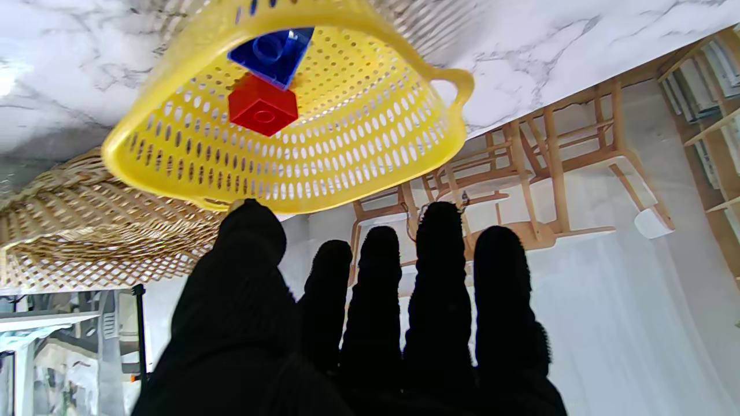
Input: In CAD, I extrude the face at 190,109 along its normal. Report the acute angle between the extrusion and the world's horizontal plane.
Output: Roughly 38 deg
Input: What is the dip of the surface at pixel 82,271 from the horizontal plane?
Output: Roughly 50 deg
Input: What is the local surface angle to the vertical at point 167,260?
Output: Roughly 30 deg
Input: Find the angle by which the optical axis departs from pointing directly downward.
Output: Roughly 73 deg
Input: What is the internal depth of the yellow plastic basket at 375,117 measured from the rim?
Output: Roughly 7 cm
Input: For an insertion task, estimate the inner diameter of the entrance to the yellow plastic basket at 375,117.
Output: Roughly 17 cm
